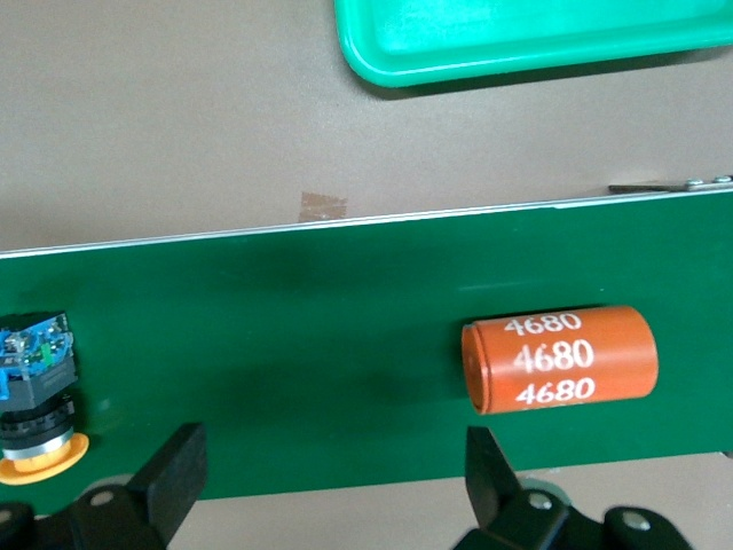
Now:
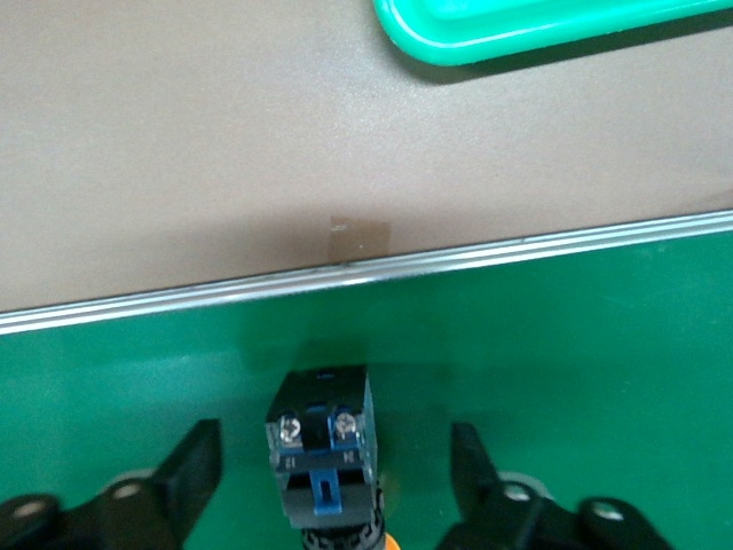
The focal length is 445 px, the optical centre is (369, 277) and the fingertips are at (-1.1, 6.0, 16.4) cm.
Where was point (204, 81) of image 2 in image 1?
[212, 85]
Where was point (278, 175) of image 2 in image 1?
[264, 159]
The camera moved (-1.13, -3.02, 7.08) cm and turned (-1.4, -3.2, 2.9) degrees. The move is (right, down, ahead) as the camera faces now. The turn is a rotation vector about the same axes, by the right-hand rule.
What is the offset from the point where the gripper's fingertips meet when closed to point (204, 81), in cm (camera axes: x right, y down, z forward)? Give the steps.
Match in image 1: (212, 85)
Lens distortion: small
Without the rotation = (212, 85) rotated by (1.4, 3.2, -2.9) degrees = (228, 83)
Parallax in x = 228 − 204 = 24 px
Pixels from centre = 228 − 369 = -141 px
Depth = (focal length × move right − pixels from centre × move ahead) ÷ parallax = (445 × (-1.13) − (-141) × 7.08) ÷ 24 = (-502.85 − (-998.28)) ÷ 24 = 495.43 ÷ 24 = 20.6 cm
Right of the camera = (x − centre x) × depth ÷ focal length = (204 − 369) × 20.6 ÷ 445 = -7.6 cm
Down from the camera = (y − centre y) × depth ÷ focal length = (81 − 277) × 20.6 ÷ 445 = -9.1 cm
From the fingertips = (right, down, depth) − fingertips = (-7.6, -9.1, 20.6) − (-1.1, 6.0, 16.4) = (-6.5, -15.1, 4.2) cm
Between the fingers? no
